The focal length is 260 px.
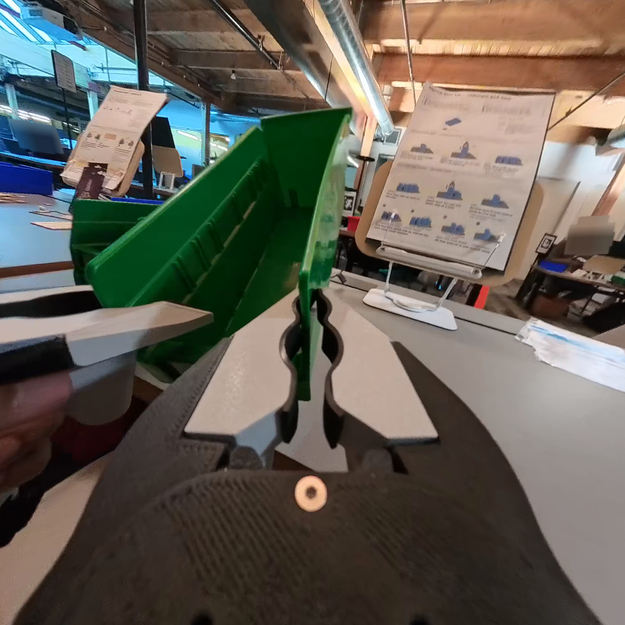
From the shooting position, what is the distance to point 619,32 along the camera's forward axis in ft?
9.25

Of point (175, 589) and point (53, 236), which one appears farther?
point (53, 236)

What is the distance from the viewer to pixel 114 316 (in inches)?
4.67

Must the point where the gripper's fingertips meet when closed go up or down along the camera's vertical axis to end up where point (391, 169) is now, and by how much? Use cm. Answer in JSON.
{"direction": "up", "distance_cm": 32.0}

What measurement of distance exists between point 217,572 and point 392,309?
0.64 metres

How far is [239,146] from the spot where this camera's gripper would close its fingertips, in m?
0.19

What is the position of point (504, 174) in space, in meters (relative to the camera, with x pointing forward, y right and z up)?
(0.546, 0.400, 0.287)

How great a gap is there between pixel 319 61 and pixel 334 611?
5254mm

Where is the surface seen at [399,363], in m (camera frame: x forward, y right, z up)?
(0.085, 0.028, -0.016)

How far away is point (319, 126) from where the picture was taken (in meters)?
0.29

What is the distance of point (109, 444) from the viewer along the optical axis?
22.6 cm

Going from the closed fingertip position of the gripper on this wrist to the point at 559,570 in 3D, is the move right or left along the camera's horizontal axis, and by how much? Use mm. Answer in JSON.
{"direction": "right", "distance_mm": 42}

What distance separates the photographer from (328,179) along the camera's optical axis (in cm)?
16.0

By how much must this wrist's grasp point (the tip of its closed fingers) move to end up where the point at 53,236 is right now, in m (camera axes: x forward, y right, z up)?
(0.515, -0.661, 0.179)

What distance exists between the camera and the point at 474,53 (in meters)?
4.08

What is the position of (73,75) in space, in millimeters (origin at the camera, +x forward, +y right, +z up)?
(3108, -2834, 2814)

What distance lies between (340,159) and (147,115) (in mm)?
1202

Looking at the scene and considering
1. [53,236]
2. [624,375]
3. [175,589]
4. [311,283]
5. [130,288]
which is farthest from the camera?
[53,236]

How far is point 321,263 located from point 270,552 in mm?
124

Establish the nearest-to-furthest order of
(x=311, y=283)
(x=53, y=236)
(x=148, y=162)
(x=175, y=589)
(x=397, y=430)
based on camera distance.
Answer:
(x=175, y=589), (x=397, y=430), (x=311, y=283), (x=53, y=236), (x=148, y=162)

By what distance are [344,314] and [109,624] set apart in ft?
0.31

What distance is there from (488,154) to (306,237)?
534 millimetres

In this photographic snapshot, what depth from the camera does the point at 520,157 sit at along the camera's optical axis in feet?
1.80

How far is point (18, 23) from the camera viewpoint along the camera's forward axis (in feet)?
13.26

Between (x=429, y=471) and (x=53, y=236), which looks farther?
(x=53, y=236)

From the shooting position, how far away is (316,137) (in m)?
0.29

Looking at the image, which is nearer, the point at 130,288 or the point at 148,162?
the point at 130,288
